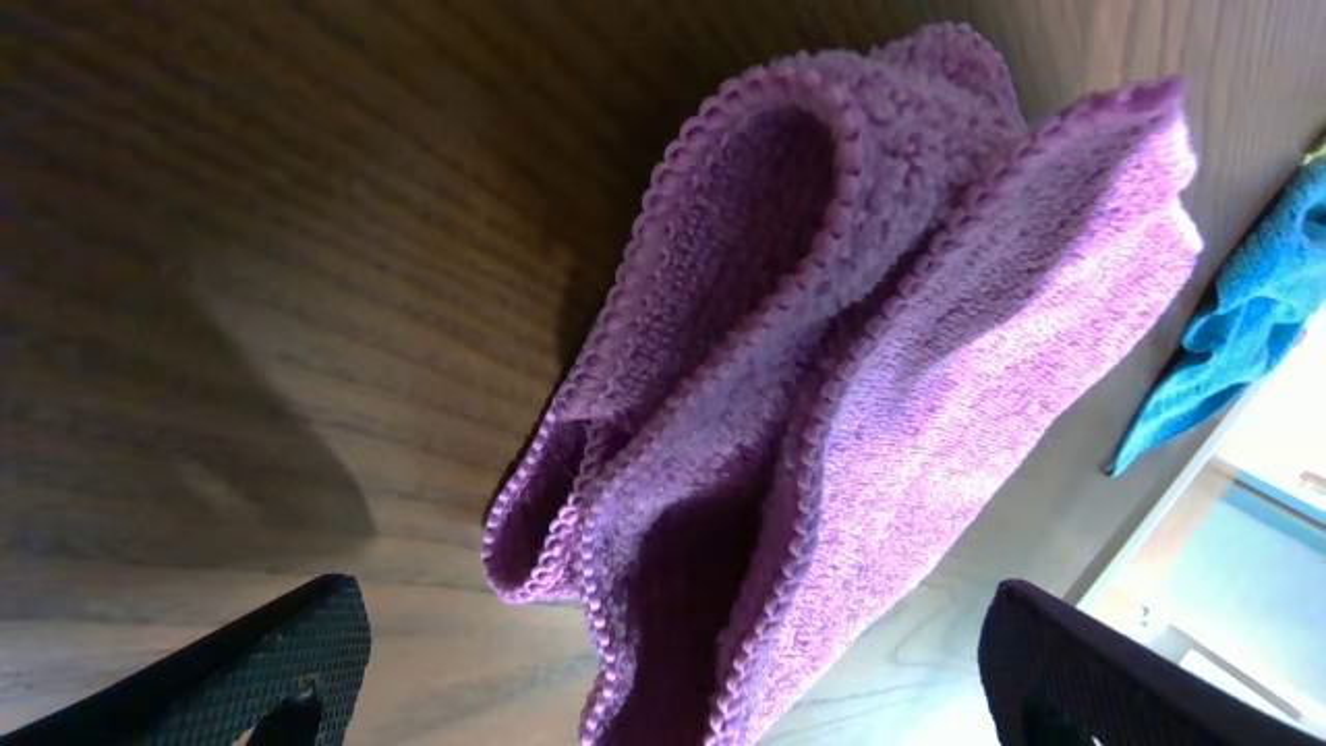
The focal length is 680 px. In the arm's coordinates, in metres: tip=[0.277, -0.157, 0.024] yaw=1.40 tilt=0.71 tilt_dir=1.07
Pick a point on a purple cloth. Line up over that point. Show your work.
Purple cloth: at (904, 262)
Where the gripper would land: (645, 595)
Error right in the picture ≈ 0.031 m
Error up in the picture ≈ 0.048 m
Picture right, in the arm's axes = (cos(yaw), sin(yaw)) = (cos(1.40), sin(1.40)) = (0.170, 0.985)
Picture up, in the arm's axes = (-sin(yaw), cos(yaw)) = (-0.985, 0.170)
Move = error right · picture right + error up · picture up = 0.031 · (0.170, 0.985) + 0.048 · (-0.985, 0.170) = (-0.042, 0.039) m
Target = tip + move = (0.277, -0.157) + (-0.042, 0.039) = (0.235, -0.118) m
Length of the move = √((-0.042)² + 0.039²) = 0.057 m
Already lined up (within 0.02 m)? 0.057 ≥ 0.02, so no
